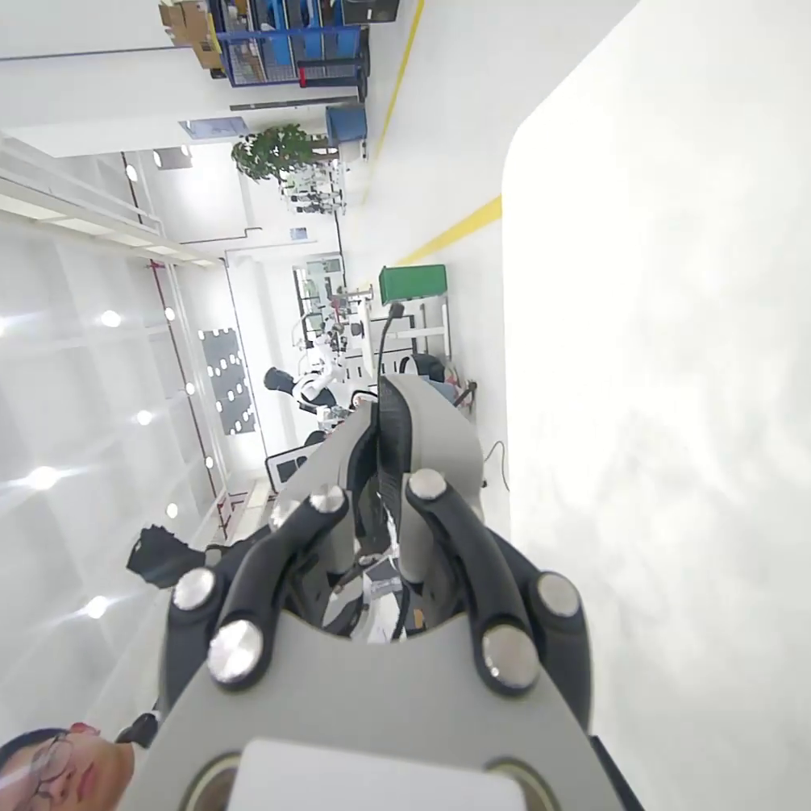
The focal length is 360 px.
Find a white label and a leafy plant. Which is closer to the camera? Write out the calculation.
White label: pixel (297, 796), depth ≈ 4.4 cm
Leafy plant: pixel (271, 151), depth ≈ 465.3 cm
Depths: 4.4 < 465.3
Answer: white label
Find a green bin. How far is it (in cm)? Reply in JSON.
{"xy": [400, 282], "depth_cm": 249.6}
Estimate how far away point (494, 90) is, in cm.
162.1
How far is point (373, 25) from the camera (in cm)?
337.1
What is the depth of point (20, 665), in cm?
358.1
